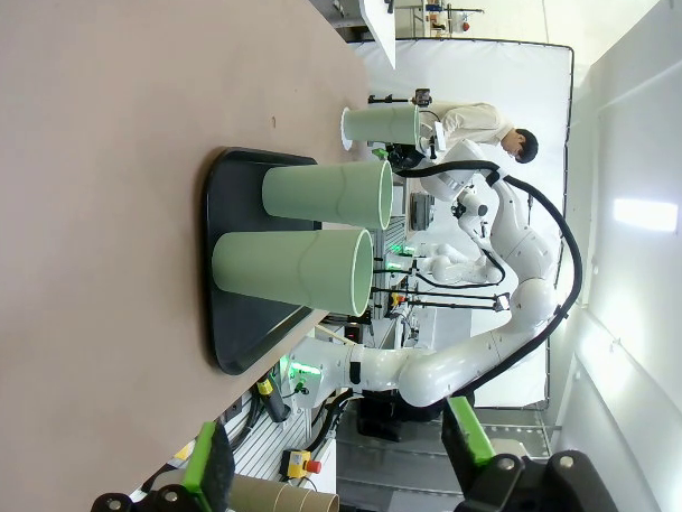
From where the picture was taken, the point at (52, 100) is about 192 mm away.
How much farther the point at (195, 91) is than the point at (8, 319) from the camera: 171 mm.
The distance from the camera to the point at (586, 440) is 3324 mm.
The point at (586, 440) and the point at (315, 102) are 4251 mm apart.
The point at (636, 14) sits 2937 mm from the camera.
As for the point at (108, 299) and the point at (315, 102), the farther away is the point at (315, 102).
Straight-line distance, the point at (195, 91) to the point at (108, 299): 208 mm.
